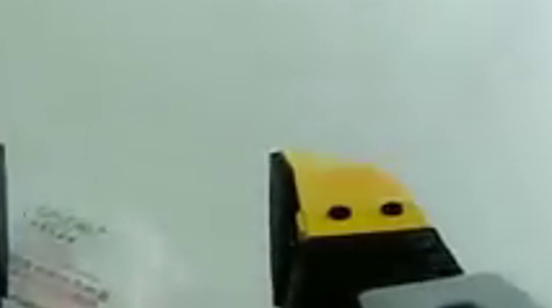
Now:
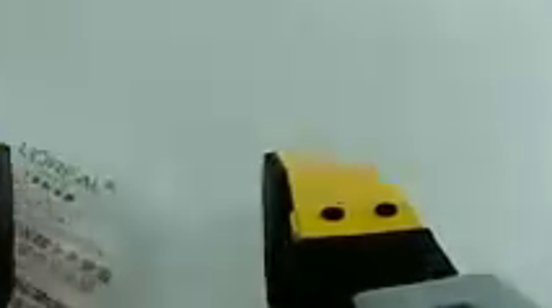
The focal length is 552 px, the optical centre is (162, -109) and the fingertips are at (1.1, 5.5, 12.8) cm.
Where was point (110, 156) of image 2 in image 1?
[107, 208]
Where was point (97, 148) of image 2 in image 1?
[95, 201]
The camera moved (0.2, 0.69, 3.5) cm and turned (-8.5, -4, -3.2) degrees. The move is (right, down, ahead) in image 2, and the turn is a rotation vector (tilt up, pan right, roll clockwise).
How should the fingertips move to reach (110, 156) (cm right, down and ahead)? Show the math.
Same point in image 1: (107, 208)
Lens distortion: too large to triangulate
Depth by eye ≈ 13.9 cm
Right of the camera ≈ -1.4 cm
Down from the camera ≈ 7.3 cm
Offset = (right, down, depth) - fingertips = (-1.4, 7.3, 13.9) - (1.1, 5.5, 12.8) = (-2.5, 1.8, 1.1) cm
Would the fingertips close on that exact spot? maybe
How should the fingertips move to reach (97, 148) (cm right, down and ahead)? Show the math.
Same point in image 1: (95, 201)
Lens distortion: too large to triangulate
Depth by eye ≈ 14.1 cm
Right of the camera ≈ -1.8 cm
Down from the camera ≈ 7.2 cm
Offset = (right, down, depth) - fingertips = (-1.8, 7.2, 14.1) - (1.1, 5.5, 12.8) = (-2.9, 1.7, 1.3) cm
Would the fingertips close on that exact spot? maybe
